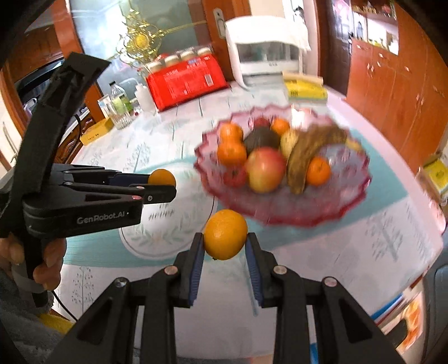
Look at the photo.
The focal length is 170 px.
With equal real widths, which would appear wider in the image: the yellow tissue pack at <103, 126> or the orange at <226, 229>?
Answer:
the orange
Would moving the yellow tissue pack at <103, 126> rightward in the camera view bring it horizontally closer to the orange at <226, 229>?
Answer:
yes
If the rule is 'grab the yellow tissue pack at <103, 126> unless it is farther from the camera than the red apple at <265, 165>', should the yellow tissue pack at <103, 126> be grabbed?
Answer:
no
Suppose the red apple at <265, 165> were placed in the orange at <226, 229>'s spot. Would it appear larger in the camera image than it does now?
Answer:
yes
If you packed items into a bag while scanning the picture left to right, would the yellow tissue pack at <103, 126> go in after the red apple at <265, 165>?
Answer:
no
